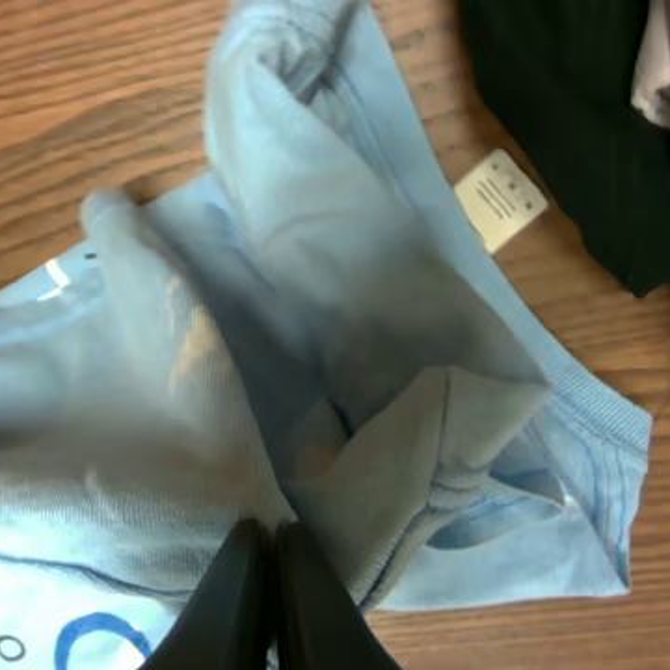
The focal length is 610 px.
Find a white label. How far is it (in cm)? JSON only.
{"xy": [501, 196], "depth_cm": 20.3}
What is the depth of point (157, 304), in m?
0.205
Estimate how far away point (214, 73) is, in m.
0.196
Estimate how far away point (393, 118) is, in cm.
19.7
